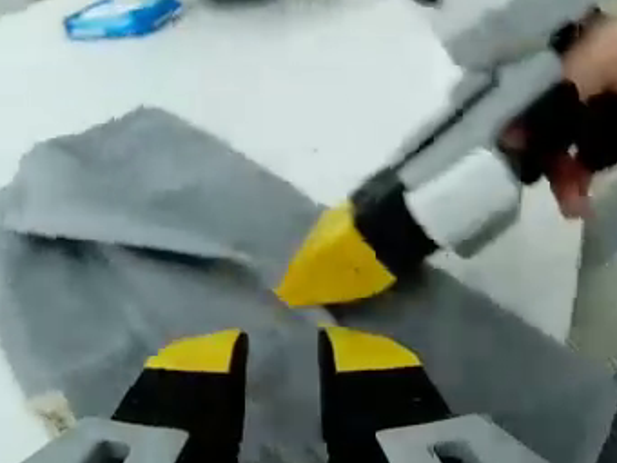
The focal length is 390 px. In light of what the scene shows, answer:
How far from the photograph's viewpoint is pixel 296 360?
0.149m

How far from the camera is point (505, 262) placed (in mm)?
202

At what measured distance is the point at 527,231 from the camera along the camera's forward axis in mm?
220

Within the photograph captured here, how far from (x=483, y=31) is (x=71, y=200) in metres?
0.198

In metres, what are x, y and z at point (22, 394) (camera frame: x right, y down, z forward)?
(-0.124, 0.081, 0.128)

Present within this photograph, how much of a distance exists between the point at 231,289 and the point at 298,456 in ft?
0.258

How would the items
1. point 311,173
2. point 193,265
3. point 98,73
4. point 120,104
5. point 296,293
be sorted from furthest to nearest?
1. point 98,73
2. point 120,104
3. point 311,173
4. point 193,265
5. point 296,293

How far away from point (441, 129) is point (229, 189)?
0.387 ft

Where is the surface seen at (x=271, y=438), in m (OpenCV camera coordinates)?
(-0.012, 0.077, 0.128)

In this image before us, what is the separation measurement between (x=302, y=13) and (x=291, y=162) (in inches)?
14.98

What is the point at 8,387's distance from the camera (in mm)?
128

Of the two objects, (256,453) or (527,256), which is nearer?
(256,453)

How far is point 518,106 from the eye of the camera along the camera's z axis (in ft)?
0.330

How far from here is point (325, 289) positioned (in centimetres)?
14.4

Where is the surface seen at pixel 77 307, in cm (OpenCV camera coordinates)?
(-11.2, 4.2, 16.4)

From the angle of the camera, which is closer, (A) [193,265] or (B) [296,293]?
(B) [296,293]

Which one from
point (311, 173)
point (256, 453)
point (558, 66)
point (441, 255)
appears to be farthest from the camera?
point (311, 173)

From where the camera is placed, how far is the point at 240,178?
0.216 m

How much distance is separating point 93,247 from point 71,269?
0.058ft

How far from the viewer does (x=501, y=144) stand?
0.108 m

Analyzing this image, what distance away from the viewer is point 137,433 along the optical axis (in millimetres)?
60

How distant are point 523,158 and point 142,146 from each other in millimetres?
221

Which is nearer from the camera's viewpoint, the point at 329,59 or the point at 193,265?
the point at 193,265
